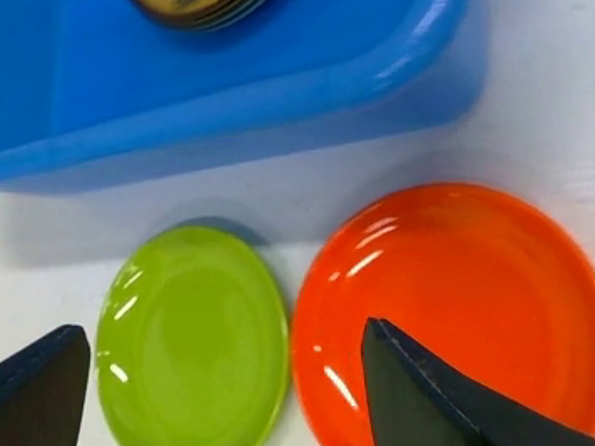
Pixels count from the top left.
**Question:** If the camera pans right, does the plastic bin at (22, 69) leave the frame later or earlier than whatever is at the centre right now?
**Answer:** earlier

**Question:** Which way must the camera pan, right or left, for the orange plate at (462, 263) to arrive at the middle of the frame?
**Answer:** right

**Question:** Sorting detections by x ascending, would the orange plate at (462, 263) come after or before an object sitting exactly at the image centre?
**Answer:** after

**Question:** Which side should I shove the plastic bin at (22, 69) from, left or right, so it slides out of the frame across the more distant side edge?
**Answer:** left

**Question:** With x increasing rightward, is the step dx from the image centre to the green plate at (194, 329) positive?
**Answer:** no

